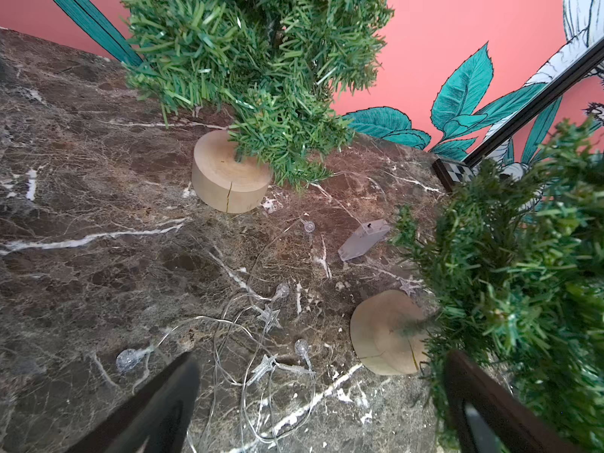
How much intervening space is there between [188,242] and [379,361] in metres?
0.274

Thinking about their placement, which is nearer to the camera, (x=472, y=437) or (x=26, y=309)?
(x=472, y=437)

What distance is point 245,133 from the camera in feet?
0.652

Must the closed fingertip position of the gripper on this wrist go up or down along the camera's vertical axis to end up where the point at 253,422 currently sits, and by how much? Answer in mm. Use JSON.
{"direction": "down", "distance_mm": 134}

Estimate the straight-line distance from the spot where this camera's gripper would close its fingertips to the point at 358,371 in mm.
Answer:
271

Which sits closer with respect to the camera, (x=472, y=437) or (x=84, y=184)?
(x=472, y=437)

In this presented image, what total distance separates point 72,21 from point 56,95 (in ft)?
0.446

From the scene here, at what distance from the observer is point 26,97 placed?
0.338m

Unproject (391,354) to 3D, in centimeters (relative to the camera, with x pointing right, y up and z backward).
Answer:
(10.7, -14.2, -29.8)

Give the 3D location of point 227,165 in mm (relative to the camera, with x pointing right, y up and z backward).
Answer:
(-100, 78, -348)

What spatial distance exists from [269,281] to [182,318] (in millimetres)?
105

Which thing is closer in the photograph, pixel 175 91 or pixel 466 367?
pixel 466 367

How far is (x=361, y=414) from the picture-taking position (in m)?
0.303

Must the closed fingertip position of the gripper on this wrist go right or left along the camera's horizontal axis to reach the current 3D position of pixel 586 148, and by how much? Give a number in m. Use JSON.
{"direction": "right", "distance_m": 0.165}

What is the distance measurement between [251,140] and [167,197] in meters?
0.199

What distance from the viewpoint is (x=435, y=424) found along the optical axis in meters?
0.331

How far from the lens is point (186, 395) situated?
9.2 centimetres

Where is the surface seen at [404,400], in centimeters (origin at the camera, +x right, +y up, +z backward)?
(13.6, -21.4, -33.1)

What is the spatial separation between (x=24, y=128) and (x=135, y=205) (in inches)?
5.86

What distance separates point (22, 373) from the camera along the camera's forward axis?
22.2cm

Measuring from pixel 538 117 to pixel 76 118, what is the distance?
1053mm

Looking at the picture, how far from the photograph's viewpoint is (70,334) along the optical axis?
9.59 inches

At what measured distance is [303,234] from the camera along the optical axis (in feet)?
1.317

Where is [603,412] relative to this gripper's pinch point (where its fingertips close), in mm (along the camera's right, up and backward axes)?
(159, -48, -35)

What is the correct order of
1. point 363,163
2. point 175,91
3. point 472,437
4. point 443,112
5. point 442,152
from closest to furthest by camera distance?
1. point 472,437
2. point 175,91
3. point 363,163
4. point 443,112
5. point 442,152

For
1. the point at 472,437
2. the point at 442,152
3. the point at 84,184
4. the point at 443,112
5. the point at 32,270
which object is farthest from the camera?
the point at 442,152

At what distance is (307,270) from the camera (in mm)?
371
